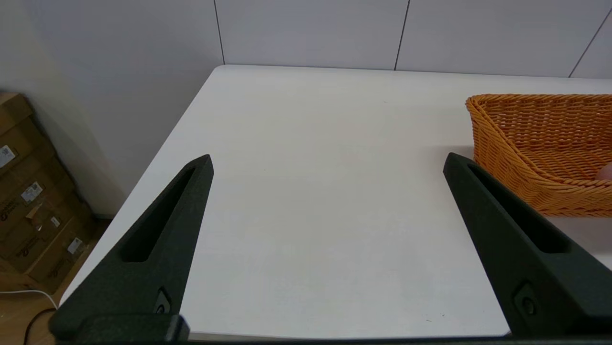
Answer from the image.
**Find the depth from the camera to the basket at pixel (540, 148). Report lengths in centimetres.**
Around 47.6 cm

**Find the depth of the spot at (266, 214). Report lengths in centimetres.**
Around 38.2 cm

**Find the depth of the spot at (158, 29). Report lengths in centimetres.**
Around 66.5 cm

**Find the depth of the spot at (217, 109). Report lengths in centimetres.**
Around 55.6 cm

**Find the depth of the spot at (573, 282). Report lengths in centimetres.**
Around 6.7 cm

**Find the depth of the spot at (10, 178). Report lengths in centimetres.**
Around 82.4 cm

